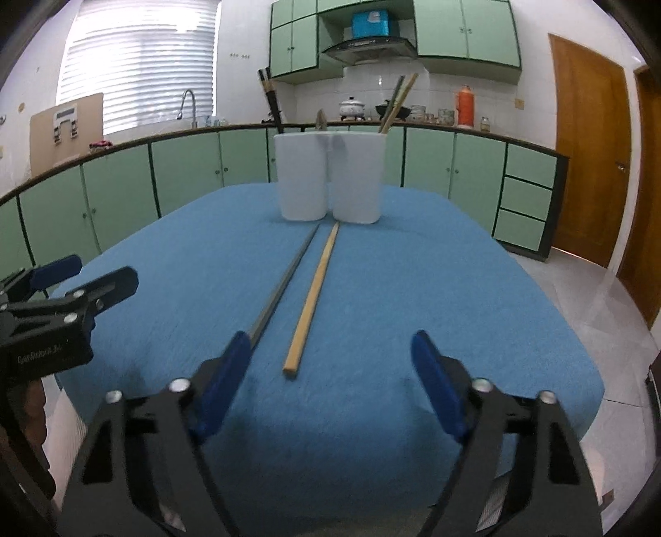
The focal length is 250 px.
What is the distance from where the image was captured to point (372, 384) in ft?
0.410

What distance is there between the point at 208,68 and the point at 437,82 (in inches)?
79.07

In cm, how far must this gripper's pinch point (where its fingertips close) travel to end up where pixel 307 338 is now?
3.1

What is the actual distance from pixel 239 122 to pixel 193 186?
3.529 ft

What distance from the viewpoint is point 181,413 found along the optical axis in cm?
5.5

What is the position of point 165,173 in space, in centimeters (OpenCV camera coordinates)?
(-97.8, -57.0, 117.7)

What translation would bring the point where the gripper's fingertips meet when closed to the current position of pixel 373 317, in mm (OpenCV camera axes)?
(28, -4, 45)

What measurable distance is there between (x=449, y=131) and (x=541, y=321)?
168.5cm

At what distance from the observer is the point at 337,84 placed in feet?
6.970

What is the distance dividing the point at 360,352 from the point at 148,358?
0.454 feet

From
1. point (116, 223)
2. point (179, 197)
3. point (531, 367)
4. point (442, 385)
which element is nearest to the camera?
point (442, 385)

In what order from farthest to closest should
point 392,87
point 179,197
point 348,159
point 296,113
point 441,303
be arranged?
point 296,113 > point 392,87 > point 179,197 > point 348,159 > point 441,303

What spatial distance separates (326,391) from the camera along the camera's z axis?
12.1 centimetres

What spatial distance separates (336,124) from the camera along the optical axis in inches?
71.92

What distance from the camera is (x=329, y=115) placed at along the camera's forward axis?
233.9 centimetres

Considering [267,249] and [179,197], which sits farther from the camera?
[179,197]

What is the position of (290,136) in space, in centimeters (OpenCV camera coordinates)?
(-5.3, -17.4, 29.3)

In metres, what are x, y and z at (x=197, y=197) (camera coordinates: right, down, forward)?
(-0.856, -0.467, 1.415)

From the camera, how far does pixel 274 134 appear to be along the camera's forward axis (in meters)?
1.789

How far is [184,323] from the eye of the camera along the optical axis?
161mm

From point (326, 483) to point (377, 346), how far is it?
0.289 feet

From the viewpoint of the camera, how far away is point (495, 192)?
138.5cm

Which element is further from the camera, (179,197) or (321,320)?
(179,197)

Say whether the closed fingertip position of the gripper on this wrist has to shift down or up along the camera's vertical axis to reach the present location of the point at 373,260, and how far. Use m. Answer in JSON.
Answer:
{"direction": "up", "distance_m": 0.047}

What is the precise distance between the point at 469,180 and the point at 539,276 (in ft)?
2.580

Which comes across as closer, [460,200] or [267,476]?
[267,476]

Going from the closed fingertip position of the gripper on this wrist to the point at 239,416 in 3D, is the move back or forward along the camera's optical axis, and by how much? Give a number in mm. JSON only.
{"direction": "back", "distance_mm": 25}
